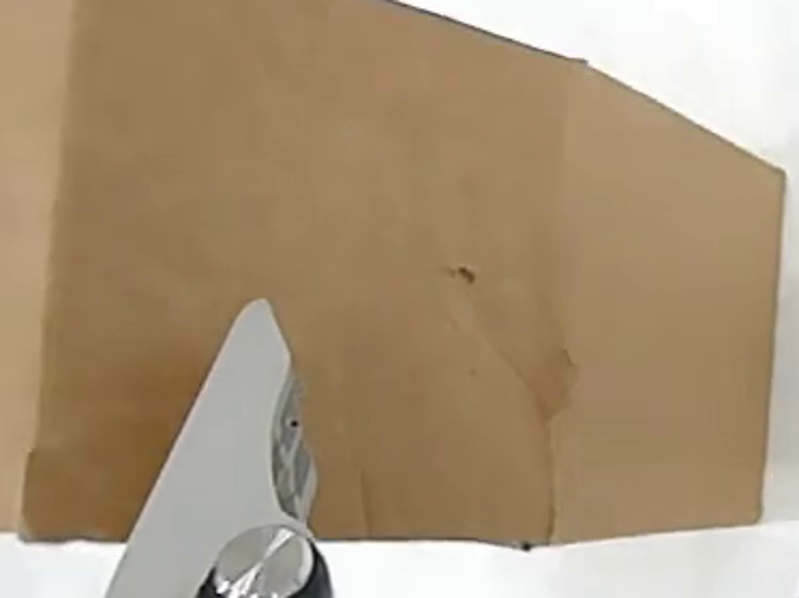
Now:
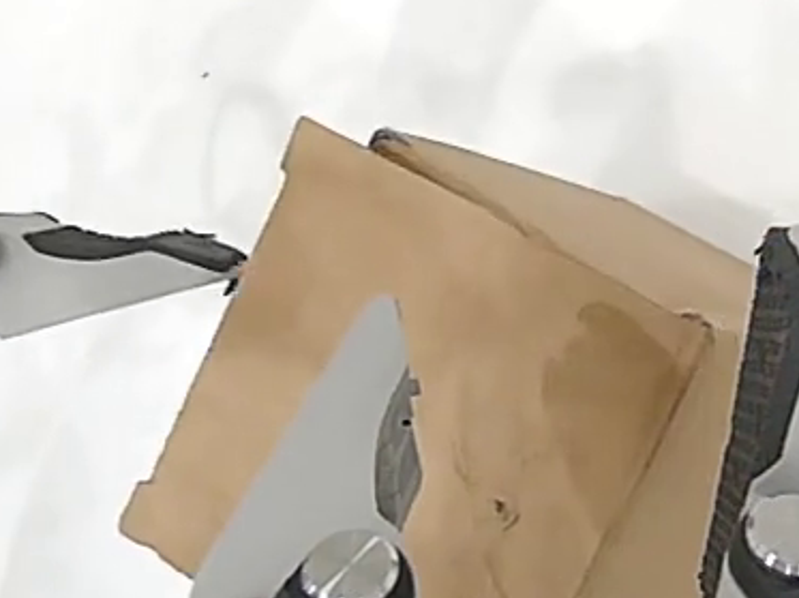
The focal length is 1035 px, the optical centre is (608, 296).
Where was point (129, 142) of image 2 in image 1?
hidden
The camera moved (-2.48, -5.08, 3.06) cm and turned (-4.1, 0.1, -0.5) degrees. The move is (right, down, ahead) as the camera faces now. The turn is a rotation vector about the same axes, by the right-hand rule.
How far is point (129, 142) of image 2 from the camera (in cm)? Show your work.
Same point in image 1: hidden, so can't triangulate
Depth ≈ 37.8 cm
